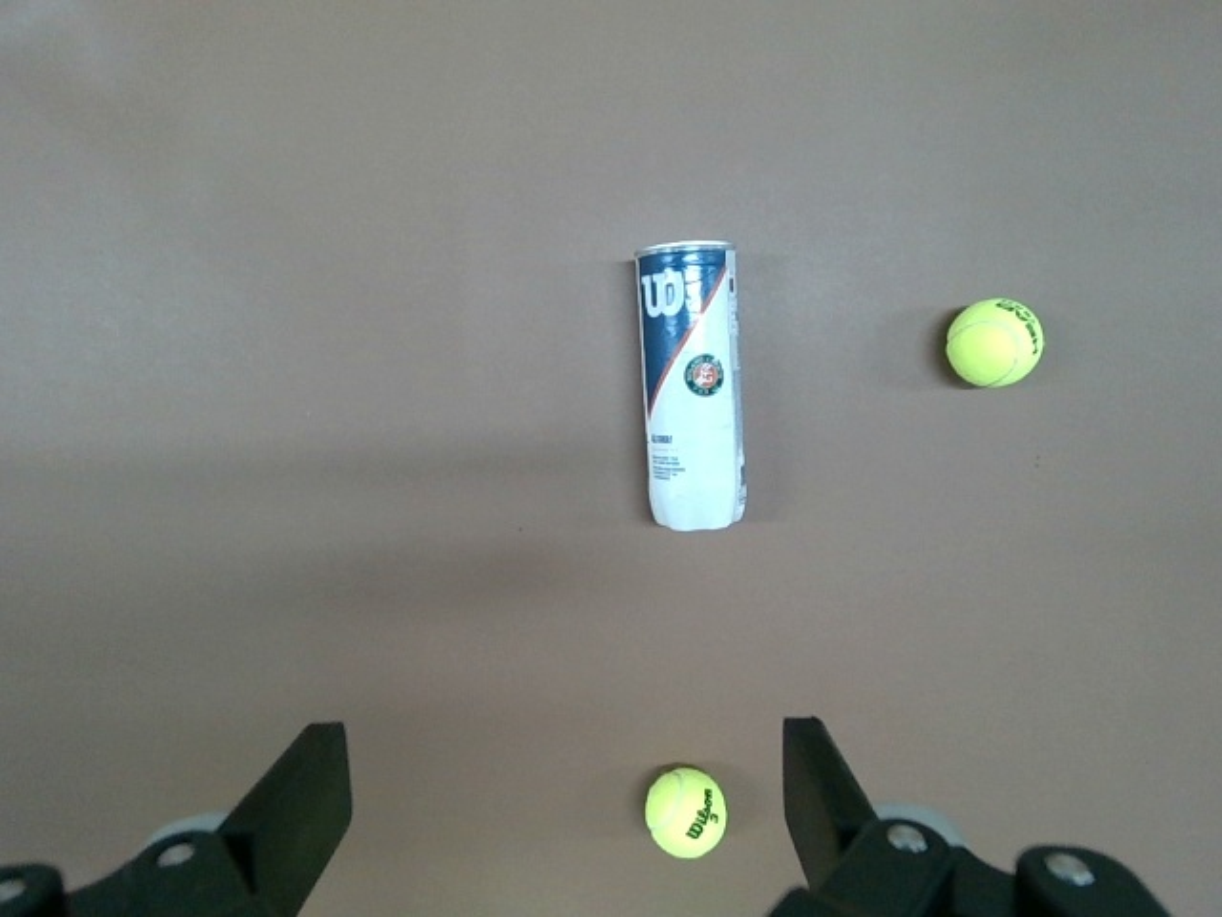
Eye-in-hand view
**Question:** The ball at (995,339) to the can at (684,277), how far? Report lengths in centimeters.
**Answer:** 23.6

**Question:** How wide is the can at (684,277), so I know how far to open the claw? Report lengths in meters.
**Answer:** 0.069

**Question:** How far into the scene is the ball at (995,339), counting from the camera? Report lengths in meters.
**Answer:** 0.540

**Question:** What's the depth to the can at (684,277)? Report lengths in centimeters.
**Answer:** 51.5

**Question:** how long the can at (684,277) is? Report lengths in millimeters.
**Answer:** 205

